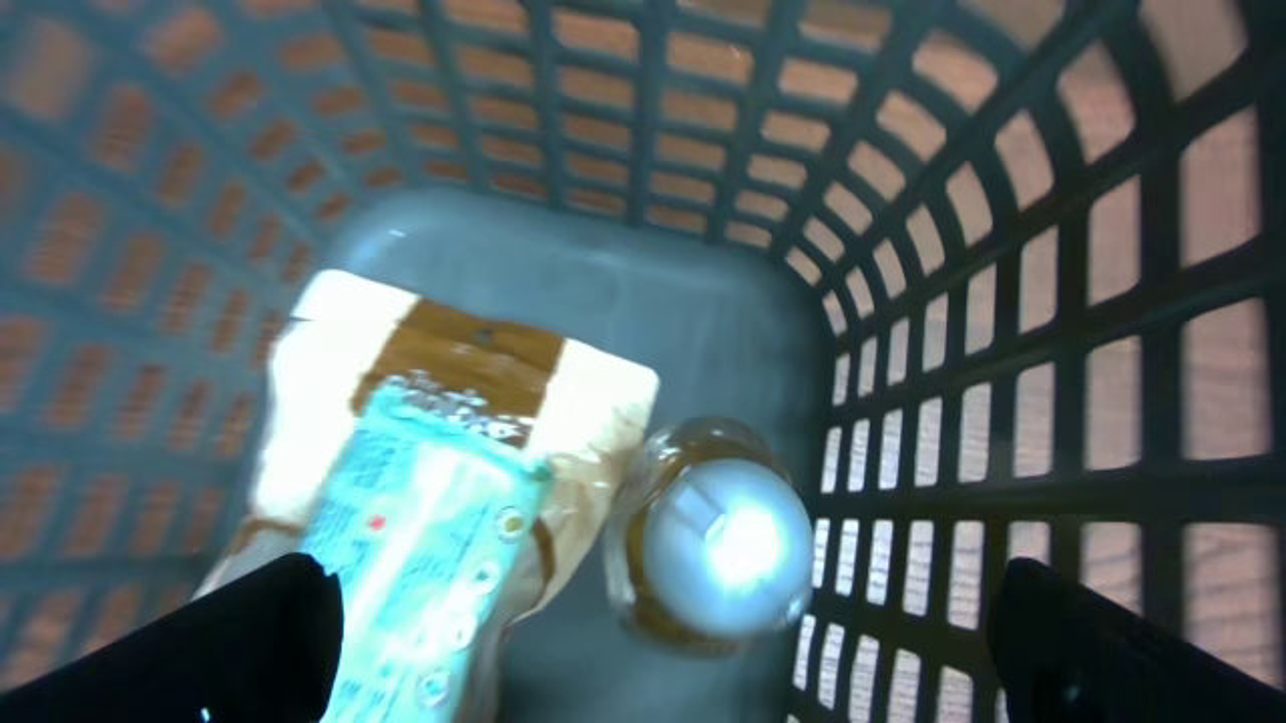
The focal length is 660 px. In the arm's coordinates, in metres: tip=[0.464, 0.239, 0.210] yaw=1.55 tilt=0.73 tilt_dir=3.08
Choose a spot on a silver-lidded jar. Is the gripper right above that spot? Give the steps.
Silver-lidded jar: pixel (718, 543)
Where the gripper would land: (631, 581)
Gap right in the picture ≈ 0.015 m
Gap up in the picture ≈ 0.007 m
Picture right, in the arm's axes = (cos(yaw), sin(yaw)) = (cos(1.55), sin(1.55)) = (0.021, 1.000)
Picture up, in the arm's axes = (-sin(yaw), cos(yaw)) = (-1.000, 0.021)
Move = gap right × picture right + gap up × picture up = 0.015 × (0.021, 1.000) + 0.007 × (-1.000, 0.021) = (-0.007, 0.015) m
Goal = tip + move = (0.464, 0.239) + (-0.007, 0.015) = (0.457, 0.254) m
Length of the move = √((-0.007)² + 0.015²) = 0.017 m
Lined up (within 0.02 m)? 0.017 < 0.02, so yes
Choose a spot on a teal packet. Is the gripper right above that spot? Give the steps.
Teal packet: pixel (420, 553)
Where the gripper would land: (631, 581)
Gap right in the picture ≈ -0.070 m
Gap up in the picture ≈ 0.004 m
Picture right, in the arm's axes = (cos(yaw), sin(yaw)) = (cos(1.55), sin(1.55)) = (0.021, 1.000)
Picture up, in the arm's axes = (-sin(yaw), cos(yaw)) = (-1.000, 0.021)
Move = gap right × picture right + gap up × picture up = -0.070 × (0.021, 1.000) + 0.004 × (-1.000, 0.021) = (-0.005, -0.070) m
Goal = tip + move = (0.464, 0.239) + (-0.005, -0.070) = (0.459, 0.169) m
Length of the move = √((-0.005)² + (-0.070)²) = 0.070 m
Lined up (within 0.02 m)? 0.070 ≥ 0.02, so no
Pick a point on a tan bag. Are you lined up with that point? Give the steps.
Tan bag: pixel (473, 372)
Where the gripper would land: (631, 581)
Gap right in the picture ≈ -0.063 m
Gap up in the picture ≈ 0.075 m
Picture right, in the arm's axes = (cos(yaw), sin(yaw)) = (cos(1.55), sin(1.55)) = (0.021, 1.000)
Picture up, in the arm's axes = (-sin(yaw), cos(yaw)) = (-1.000, 0.021)
Move = gap right × picture right + gap up × picture up = -0.063 × (0.021, 1.000) + 0.075 × (-1.000, 0.021) = (-0.076, -0.061) m
Goal = tip + move = (0.464, 0.239) + (-0.076, -0.061) = (0.388, 0.178) m
Length of the move = √((-0.076)² + (-0.061)²) = 0.097 m
Lined up (within 0.02 m)? 0.097 ≥ 0.02, so no
